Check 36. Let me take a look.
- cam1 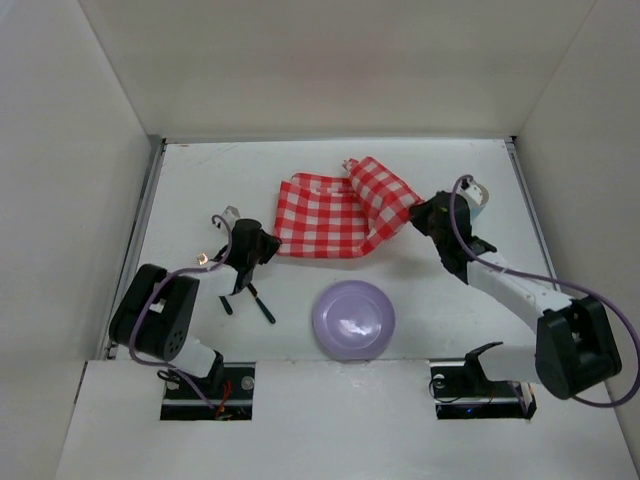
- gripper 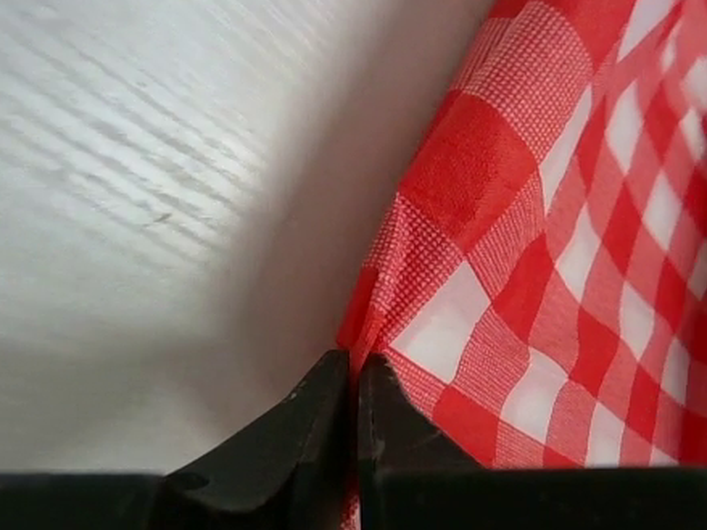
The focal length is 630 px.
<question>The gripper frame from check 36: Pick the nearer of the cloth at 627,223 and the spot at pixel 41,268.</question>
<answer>The spot at pixel 41,268</answer>
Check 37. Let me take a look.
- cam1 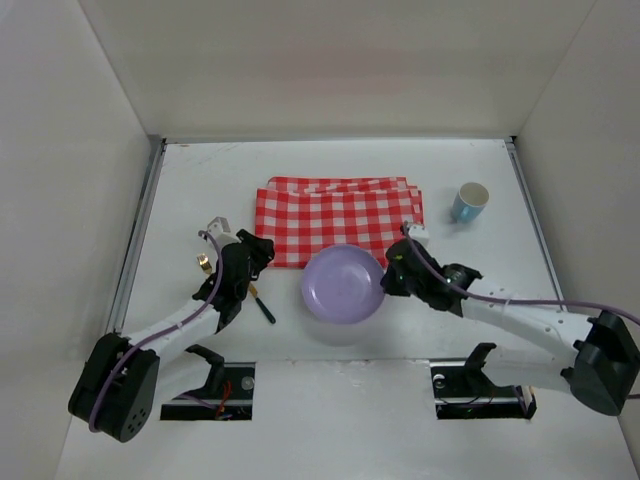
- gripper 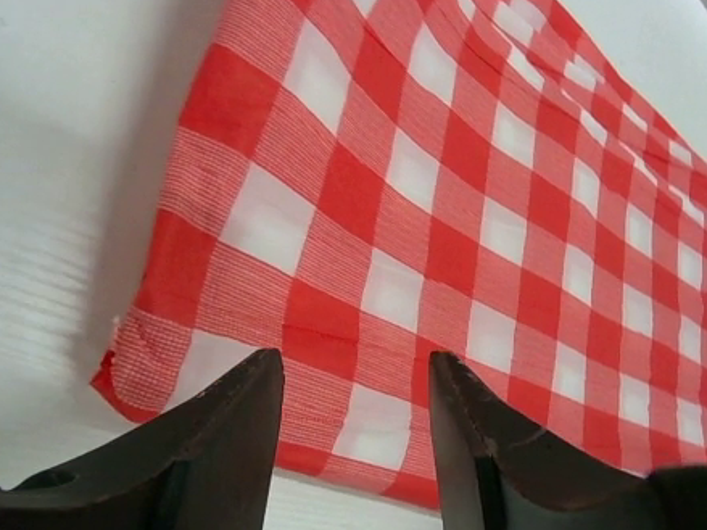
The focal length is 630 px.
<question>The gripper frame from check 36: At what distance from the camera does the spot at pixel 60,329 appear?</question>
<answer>134 millimeters</answer>
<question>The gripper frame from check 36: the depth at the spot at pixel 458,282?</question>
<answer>177 millimeters</answer>
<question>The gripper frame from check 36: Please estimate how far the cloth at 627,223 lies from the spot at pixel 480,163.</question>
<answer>115 millimeters</answer>
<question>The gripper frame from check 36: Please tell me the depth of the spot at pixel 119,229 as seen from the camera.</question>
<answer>139 millimeters</answer>
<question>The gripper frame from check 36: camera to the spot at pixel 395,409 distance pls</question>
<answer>104 millimeters</answer>
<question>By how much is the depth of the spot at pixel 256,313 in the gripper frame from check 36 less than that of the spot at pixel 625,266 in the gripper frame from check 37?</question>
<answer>211 millimeters</answer>
